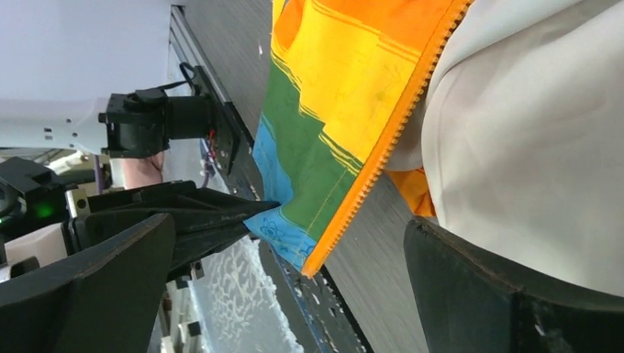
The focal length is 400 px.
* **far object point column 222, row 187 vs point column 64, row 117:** Point column 222, row 187.
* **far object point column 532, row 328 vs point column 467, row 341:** Point column 467, row 341.
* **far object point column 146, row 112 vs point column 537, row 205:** Point column 146, row 112.
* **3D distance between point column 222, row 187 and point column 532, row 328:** 54 cm.
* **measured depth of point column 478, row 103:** 14 cm.
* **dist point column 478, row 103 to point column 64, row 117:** 49 cm.
